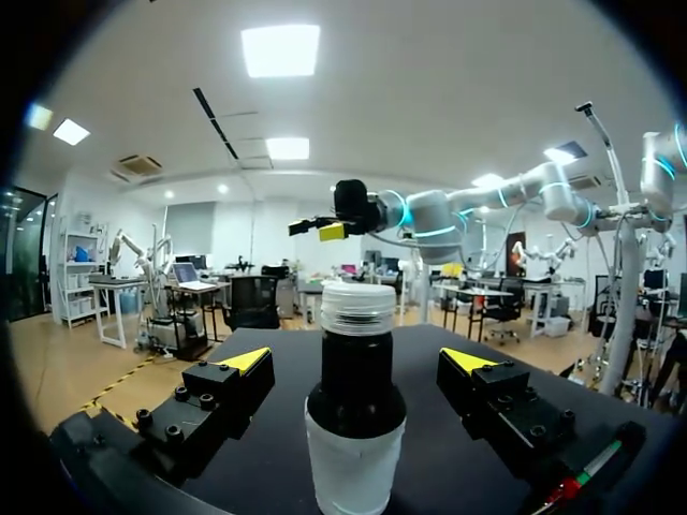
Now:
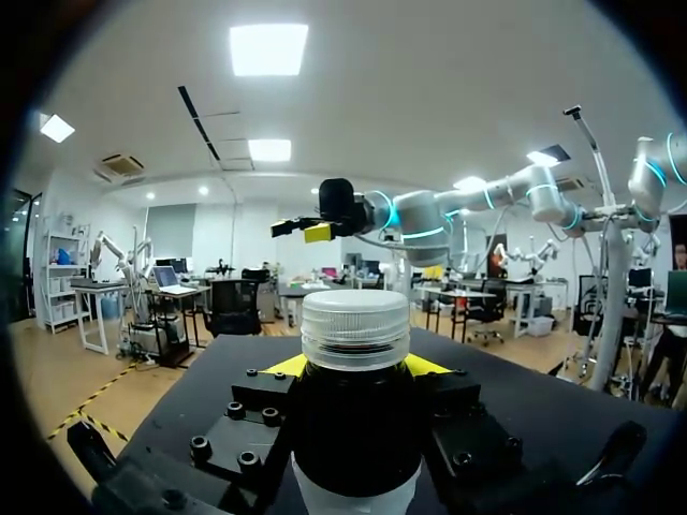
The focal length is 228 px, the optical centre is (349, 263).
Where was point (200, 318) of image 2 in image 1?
[219, 313]
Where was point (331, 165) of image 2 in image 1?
[350, 163]
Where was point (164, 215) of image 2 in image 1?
[183, 213]
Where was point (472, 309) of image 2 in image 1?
[490, 308]
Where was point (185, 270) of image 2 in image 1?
[204, 267]
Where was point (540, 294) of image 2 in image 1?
[557, 294]
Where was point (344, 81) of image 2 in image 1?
[358, 80]
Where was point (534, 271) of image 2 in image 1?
[551, 271]
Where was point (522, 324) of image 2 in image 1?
[538, 324]
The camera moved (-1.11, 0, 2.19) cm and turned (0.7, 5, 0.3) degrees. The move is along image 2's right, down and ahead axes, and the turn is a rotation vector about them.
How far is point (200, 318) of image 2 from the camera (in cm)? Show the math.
In image 1: (219, 313)
Lens distortion: too large to triangulate
Depth by eye ≈ 294.5 cm
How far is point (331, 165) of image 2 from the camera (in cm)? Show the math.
In image 1: (350, 163)
Lens distortion: too large to triangulate
Depth by eye ≈ 259.4 cm
